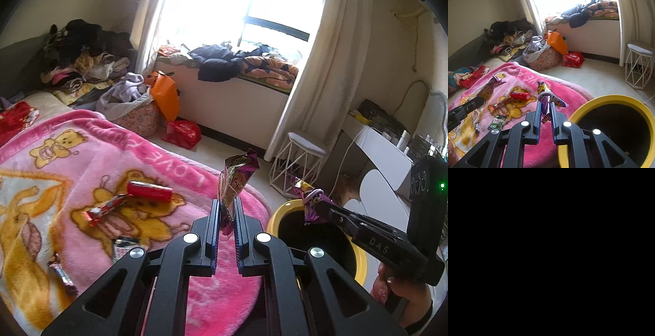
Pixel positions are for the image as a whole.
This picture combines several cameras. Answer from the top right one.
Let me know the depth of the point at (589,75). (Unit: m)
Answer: 1.199 m
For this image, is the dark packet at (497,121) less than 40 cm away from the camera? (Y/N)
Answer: Y
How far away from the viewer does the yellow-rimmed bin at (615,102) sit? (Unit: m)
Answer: 0.238 m
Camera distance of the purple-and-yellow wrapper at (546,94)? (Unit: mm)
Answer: 130 mm
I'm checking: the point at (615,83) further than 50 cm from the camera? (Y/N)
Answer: Y
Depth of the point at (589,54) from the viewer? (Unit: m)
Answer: 1.456 m
